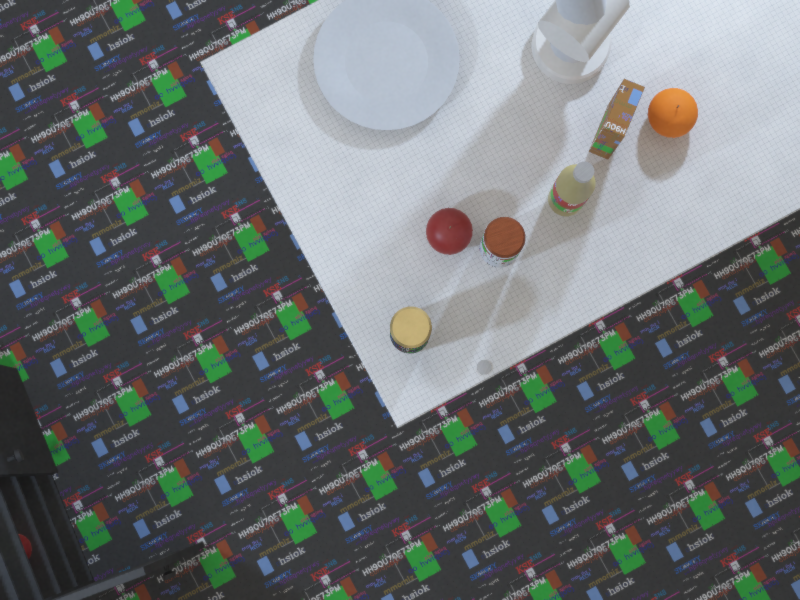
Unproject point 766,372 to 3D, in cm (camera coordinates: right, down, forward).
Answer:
(81.8, 16.2, 323.3)

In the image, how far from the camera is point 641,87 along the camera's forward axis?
226.1 centimetres

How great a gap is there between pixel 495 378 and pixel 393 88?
0.983m

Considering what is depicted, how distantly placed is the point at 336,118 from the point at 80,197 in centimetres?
104.2

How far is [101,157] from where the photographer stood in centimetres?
327.7

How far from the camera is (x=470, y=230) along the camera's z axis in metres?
2.355

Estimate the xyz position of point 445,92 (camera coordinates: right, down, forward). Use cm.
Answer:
(7.6, -34.5, 241.1)

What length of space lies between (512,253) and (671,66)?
1.493 feet

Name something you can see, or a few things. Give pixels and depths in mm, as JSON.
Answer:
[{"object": "box", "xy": [616, 119], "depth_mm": 2255}, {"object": "can", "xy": [410, 329], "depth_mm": 2267}]

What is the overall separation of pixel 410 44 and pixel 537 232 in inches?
15.07

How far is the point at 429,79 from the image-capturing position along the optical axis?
7.971 feet

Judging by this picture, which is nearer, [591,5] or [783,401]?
[591,5]

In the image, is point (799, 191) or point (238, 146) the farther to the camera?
point (238, 146)

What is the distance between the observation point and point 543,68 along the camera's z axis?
2415 mm

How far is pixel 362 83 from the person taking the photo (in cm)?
243.1

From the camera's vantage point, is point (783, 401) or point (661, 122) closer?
point (661, 122)

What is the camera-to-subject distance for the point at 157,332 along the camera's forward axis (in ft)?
10.610

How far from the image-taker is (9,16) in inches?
130.37
